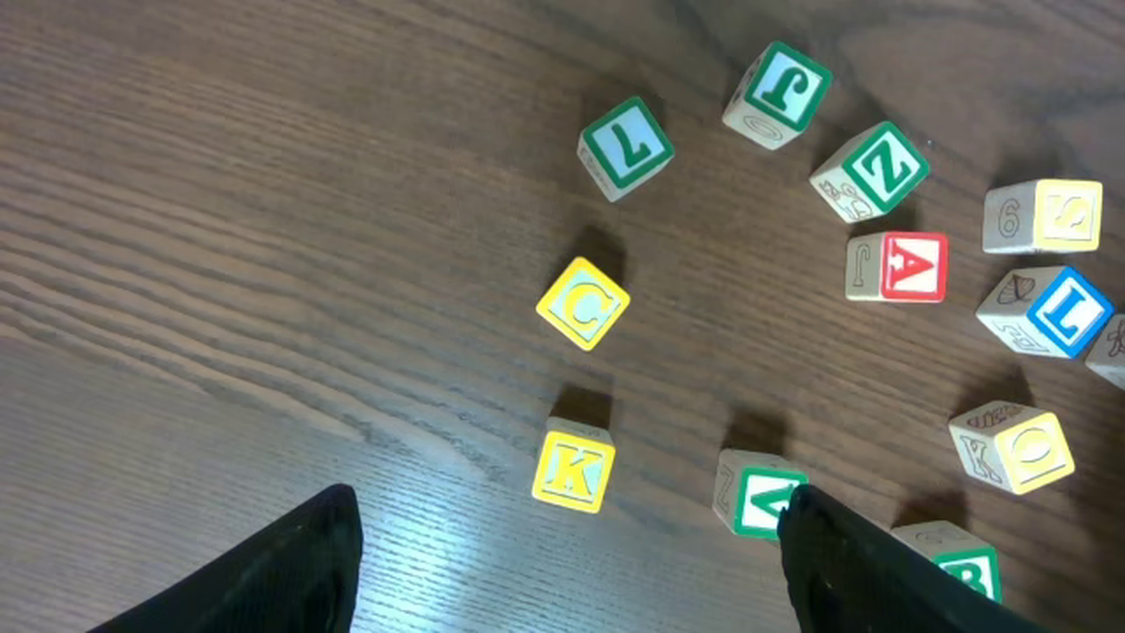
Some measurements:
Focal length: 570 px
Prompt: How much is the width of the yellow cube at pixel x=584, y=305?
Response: 2.9 cm

